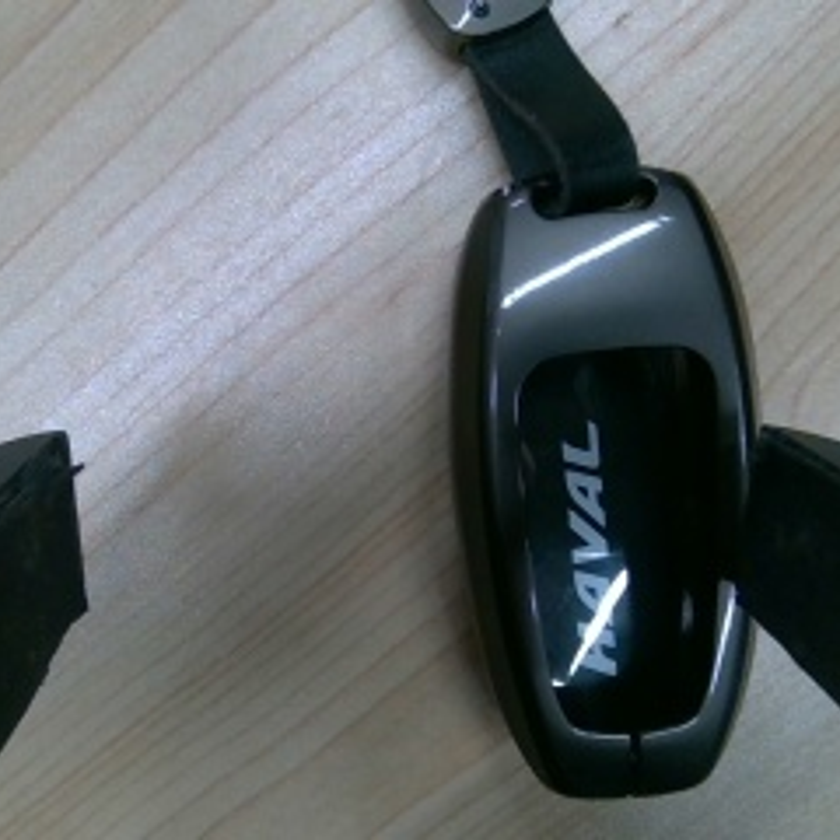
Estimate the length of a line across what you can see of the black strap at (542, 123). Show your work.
Physical span ≈ 1.5 cm
Opposite edges: (502, 140), (606, 98)
Span in pixels = √((606 - 502)² + (140 - 98)²) = 112 px
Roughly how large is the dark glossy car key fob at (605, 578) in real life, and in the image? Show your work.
Physical span ≈ 8.2 cm
Opposite edges: (605, 211), (605, 796)
Span in pixels = 796 - 211 = 585 px
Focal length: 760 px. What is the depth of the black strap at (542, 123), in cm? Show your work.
Distance from the camera = focal length × physical span / span in pixels = 760 × 1.5 / 112 = 10.2 cm
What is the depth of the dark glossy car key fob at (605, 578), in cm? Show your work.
Distance from the camera = focal length × physical span / span in pixels = 760 × 8.2 / 585 = 10.7 cm
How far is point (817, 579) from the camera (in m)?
0.08
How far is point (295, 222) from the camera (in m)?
0.12
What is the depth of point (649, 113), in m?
0.11
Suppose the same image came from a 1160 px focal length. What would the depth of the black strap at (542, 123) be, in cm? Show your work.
Distance from the camera = focal length × physical span / span in pixels = 1160 × 1.5 / 112 = 15.5 cm
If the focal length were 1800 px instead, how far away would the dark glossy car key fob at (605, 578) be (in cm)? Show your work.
Distance from the camera = focal length × physical span / span in pixels = 1800 × 8.2 / 585 = 25.2 cm
